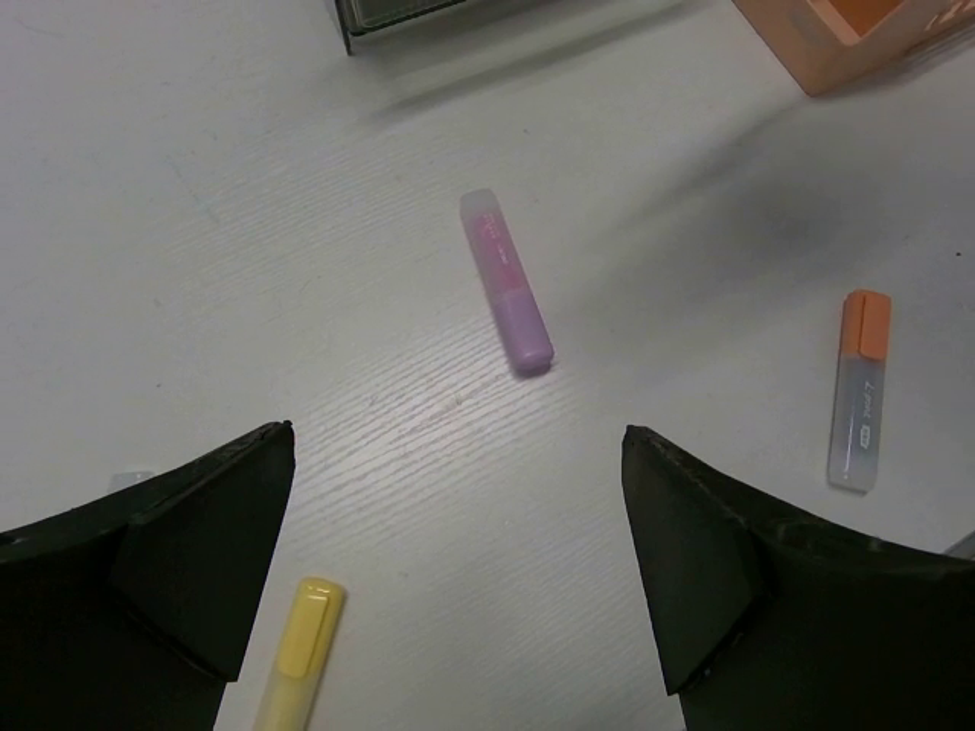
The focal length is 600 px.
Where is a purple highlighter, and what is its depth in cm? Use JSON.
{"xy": [508, 282], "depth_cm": 34.5}
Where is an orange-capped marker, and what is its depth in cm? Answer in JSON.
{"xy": [863, 387], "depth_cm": 33.2}
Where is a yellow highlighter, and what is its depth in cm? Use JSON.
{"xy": [300, 646], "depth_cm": 28.8}
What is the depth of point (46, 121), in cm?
39.1
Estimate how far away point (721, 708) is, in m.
0.089
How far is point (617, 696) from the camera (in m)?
0.297
